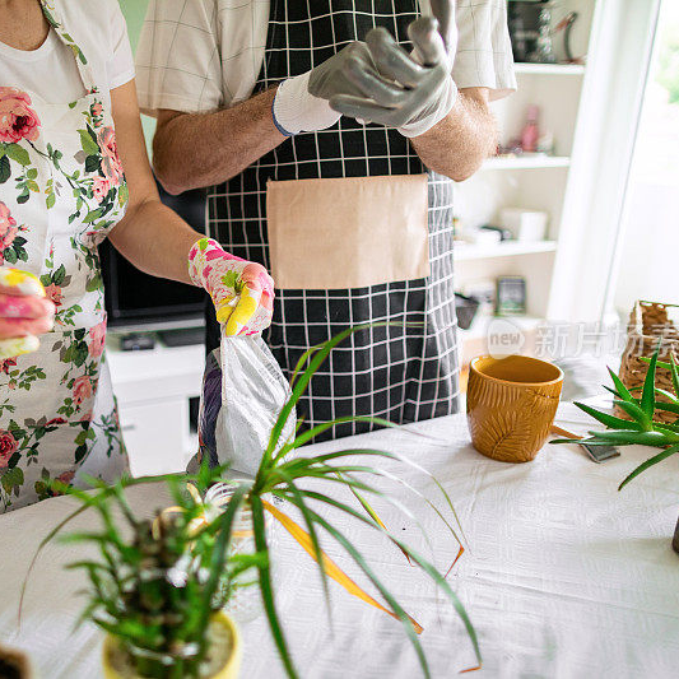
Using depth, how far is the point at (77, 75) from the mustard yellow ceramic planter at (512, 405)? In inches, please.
29.5
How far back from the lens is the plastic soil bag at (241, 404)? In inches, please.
36.3
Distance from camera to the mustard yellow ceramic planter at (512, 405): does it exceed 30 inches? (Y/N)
Y
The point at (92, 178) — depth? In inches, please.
44.2
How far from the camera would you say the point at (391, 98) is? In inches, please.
40.7
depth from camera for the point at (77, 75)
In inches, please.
44.5
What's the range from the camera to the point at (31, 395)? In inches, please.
44.8
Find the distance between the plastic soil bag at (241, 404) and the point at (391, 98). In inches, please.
17.5
